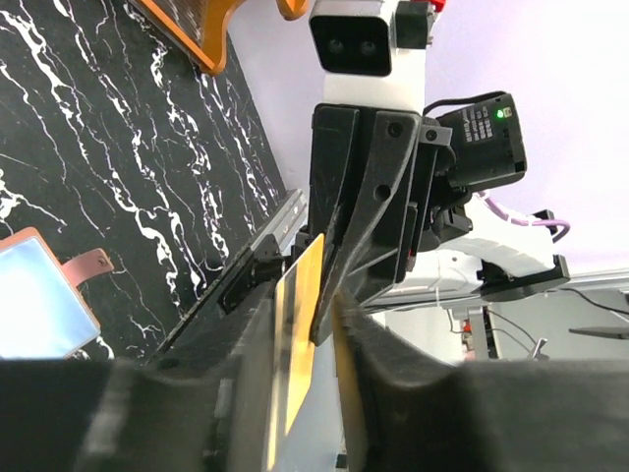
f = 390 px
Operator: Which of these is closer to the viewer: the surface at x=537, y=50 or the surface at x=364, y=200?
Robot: The surface at x=364, y=200
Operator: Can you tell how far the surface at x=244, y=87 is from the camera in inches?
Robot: 27.1 in
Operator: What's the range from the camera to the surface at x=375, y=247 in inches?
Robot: 8.7 in
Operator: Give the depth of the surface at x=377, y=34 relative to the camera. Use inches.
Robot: 7.5 in
